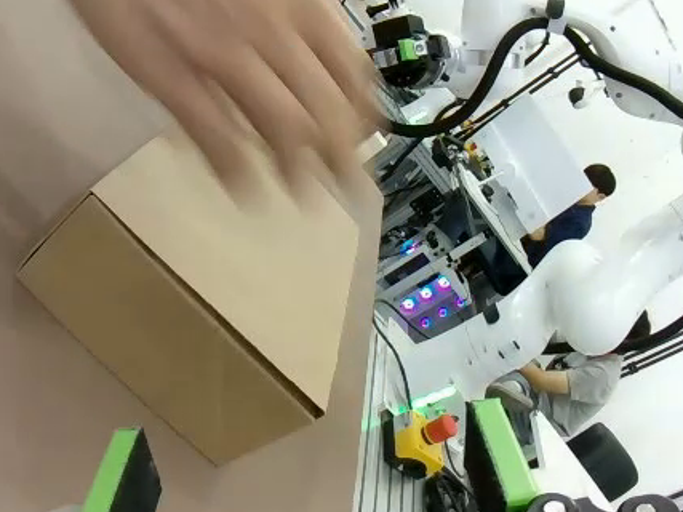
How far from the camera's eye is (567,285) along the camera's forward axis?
839 millimetres

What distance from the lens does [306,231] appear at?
1.429ft

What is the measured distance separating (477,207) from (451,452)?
67.79 inches

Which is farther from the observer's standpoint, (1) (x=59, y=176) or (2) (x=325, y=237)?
(2) (x=325, y=237)

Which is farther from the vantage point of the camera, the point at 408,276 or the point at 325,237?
the point at 408,276

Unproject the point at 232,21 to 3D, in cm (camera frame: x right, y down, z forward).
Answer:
(-4.2, -9.3, 21.5)

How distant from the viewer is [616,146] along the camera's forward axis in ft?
11.16

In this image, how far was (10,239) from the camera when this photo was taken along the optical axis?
305 millimetres

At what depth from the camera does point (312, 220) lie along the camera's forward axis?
0.46 metres

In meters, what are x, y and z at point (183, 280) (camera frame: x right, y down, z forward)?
(-0.081, 0.013, 0.289)

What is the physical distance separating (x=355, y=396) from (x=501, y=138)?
2.36 meters

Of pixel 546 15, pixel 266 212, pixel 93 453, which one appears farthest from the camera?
pixel 546 15

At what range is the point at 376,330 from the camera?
3.266 feet

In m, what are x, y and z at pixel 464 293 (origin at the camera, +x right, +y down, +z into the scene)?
(0.631, 0.190, 2.922)

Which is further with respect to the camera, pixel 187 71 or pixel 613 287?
pixel 613 287

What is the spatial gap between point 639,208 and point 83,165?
146.80 inches

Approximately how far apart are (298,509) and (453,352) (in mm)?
574

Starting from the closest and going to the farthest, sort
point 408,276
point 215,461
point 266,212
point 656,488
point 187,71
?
1. point 187,71
2. point 215,461
3. point 266,212
4. point 656,488
5. point 408,276

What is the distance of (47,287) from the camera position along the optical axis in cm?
29.9

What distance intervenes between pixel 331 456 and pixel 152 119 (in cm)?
34.3

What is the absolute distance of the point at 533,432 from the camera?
121.2 cm

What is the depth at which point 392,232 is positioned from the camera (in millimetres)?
2969

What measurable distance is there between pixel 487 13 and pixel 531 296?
0.44 metres
